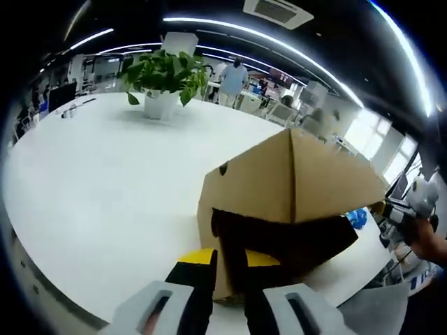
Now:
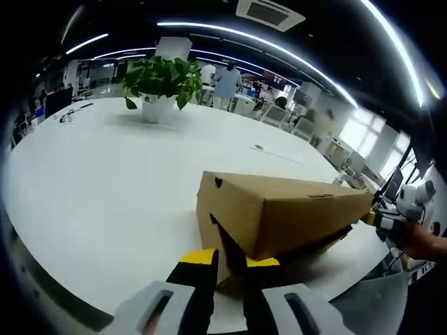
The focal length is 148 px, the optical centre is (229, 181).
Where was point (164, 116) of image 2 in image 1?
[167, 113]
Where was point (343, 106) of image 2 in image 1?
[350, 106]
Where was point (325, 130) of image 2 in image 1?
[330, 131]
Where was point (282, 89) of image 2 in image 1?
[288, 88]
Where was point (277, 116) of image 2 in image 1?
[283, 115]
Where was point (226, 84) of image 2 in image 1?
[232, 81]
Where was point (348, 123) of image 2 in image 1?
[354, 124]
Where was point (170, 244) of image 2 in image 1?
[169, 249]
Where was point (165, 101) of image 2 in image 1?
[168, 97]
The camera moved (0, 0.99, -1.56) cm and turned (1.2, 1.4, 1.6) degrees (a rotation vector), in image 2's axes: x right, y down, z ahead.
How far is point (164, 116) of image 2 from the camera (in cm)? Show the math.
Same point in image 1: (167, 113)
Lens distortion: too large to triangulate
Depth by eye ≈ 53.1 cm
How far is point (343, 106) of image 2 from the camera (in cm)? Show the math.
Same point in image 1: (350, 106)
Lens distortion: too large to triangulate
Depth by eye ≈ 335.6 cm
